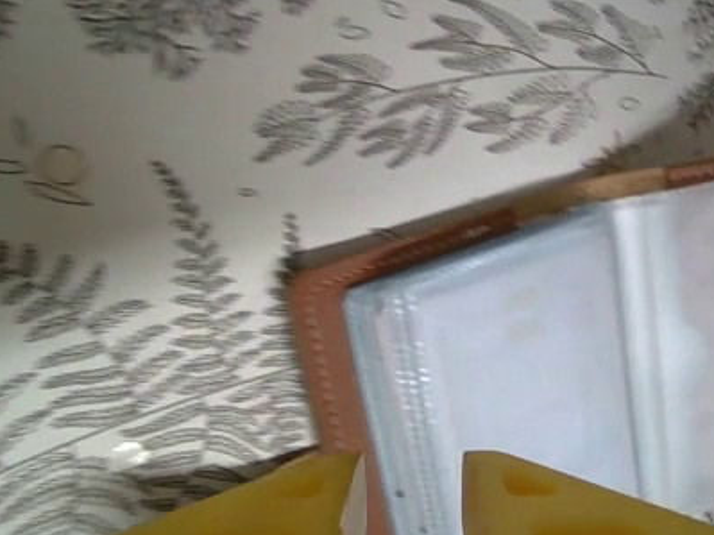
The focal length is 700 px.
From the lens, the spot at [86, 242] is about 5 inches away.
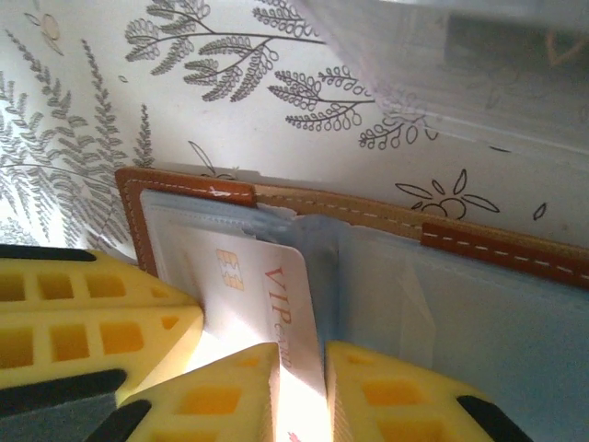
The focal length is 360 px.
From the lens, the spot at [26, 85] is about 5 inches away.
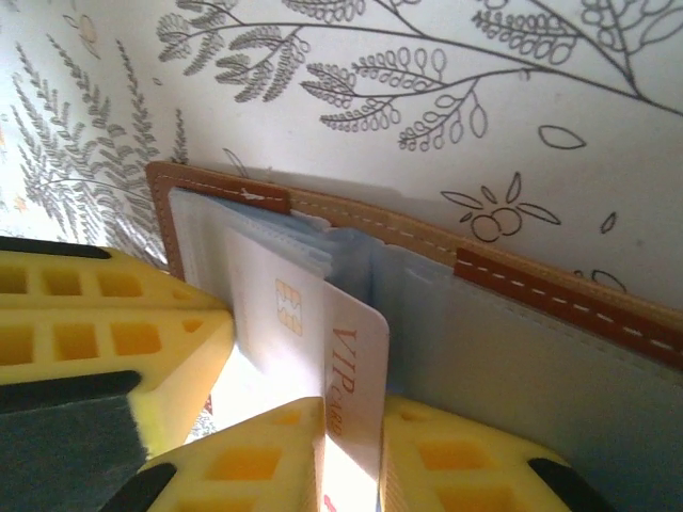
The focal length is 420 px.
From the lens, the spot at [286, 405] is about 3 inches away.
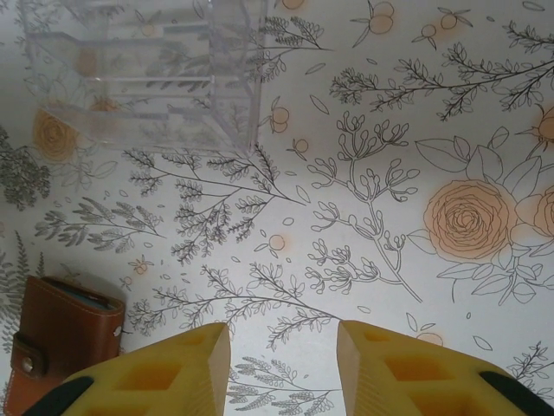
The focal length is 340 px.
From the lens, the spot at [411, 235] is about 7 inches away.
